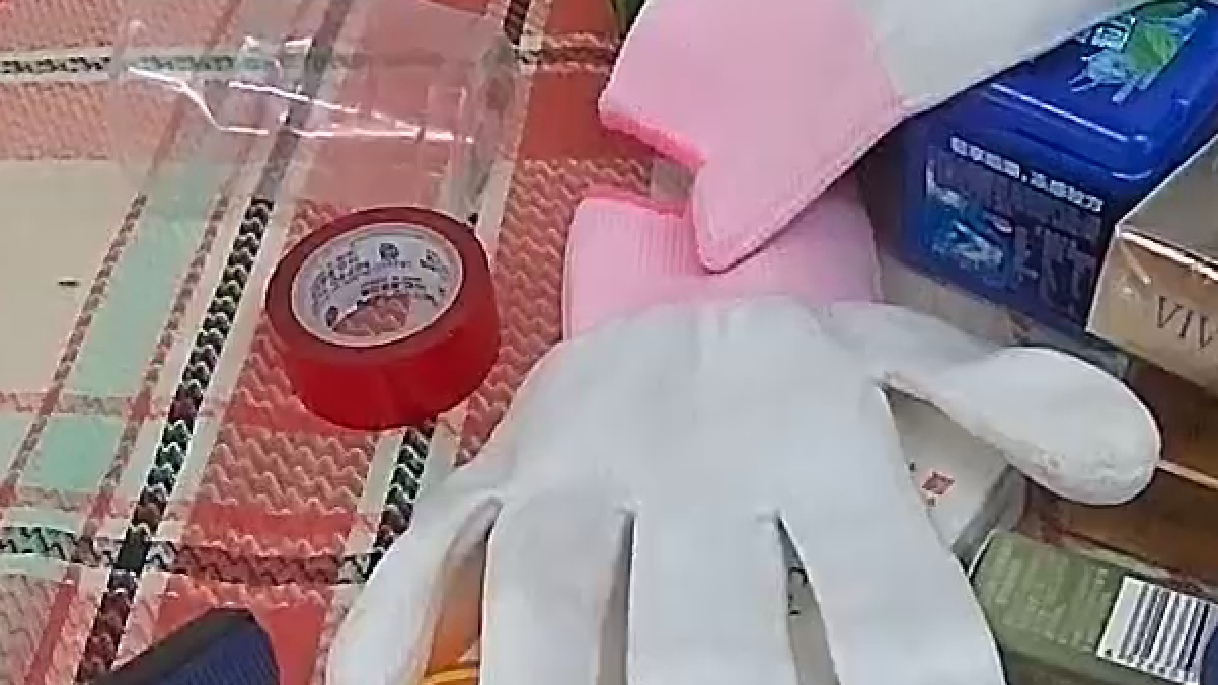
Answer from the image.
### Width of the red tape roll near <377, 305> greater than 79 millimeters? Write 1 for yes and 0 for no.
0

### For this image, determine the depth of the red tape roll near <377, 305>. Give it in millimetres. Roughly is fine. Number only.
295

